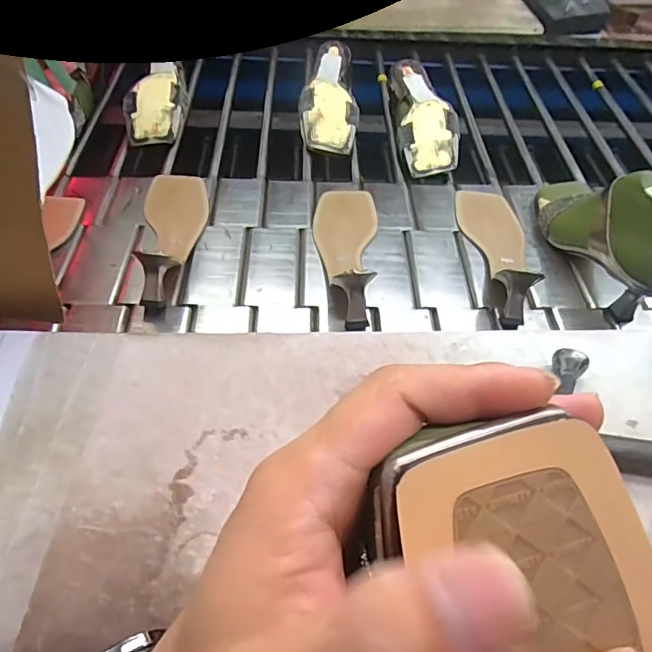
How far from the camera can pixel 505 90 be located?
0.91 meters

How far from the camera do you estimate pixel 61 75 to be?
2.200 feet

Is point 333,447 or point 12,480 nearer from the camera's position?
point 333,447

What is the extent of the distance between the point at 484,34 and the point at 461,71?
0.238ft

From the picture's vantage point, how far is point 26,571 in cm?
32.6

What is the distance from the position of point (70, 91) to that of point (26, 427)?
1.669 feet

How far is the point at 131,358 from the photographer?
17.08 inches

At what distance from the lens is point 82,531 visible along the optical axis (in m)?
0.34

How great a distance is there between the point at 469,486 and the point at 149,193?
24.36 inches

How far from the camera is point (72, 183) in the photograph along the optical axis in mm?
662

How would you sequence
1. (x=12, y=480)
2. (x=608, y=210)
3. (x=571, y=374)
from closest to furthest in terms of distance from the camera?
(x=12, y=480)
(x=571, y=374)
(x=608, y=210)

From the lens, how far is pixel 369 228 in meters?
0.62

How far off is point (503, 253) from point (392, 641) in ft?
1.85

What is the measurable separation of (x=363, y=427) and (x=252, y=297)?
0.42 meters

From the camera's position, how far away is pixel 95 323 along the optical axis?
1.704 feet

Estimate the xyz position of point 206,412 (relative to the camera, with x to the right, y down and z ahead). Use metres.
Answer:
(-0.094, 0.068, 0.404)

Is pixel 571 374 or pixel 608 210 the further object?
pixel 608 210

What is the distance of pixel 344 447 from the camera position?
0.460 feet

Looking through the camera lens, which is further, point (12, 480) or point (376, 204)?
point (376, 204)

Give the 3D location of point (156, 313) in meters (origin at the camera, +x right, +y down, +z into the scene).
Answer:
(-0.177, -0.013, 0.536)

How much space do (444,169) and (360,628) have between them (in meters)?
0.67

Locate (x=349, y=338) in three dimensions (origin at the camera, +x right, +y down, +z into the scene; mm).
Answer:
(21, 11, 456)

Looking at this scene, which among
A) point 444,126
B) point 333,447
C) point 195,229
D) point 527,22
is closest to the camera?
point 333,447
